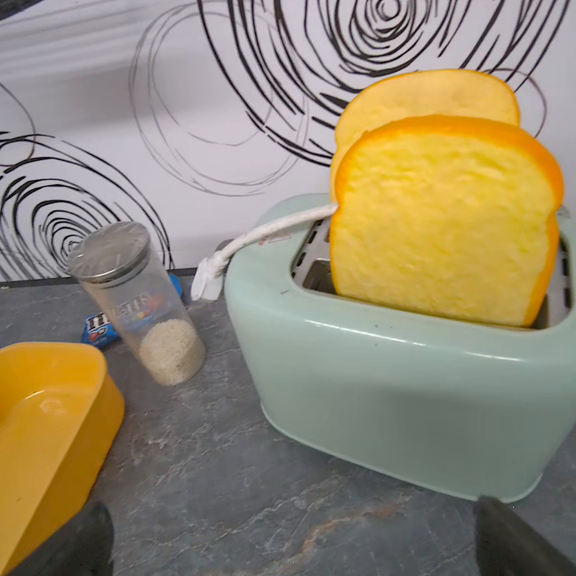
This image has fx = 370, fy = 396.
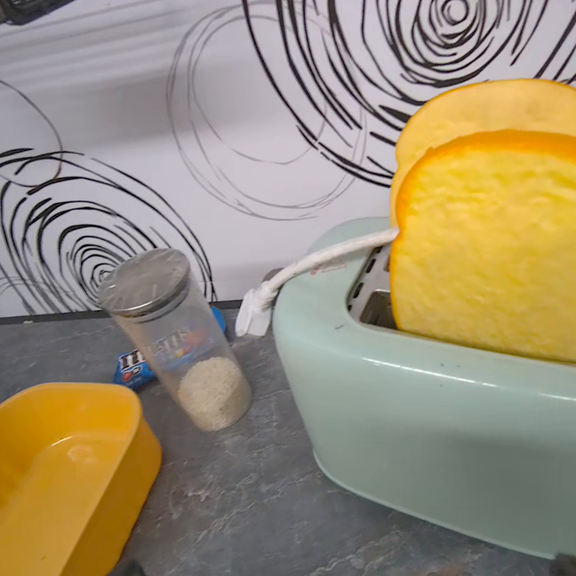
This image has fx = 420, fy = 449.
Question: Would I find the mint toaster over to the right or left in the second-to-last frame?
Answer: right

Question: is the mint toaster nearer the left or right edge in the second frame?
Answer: right

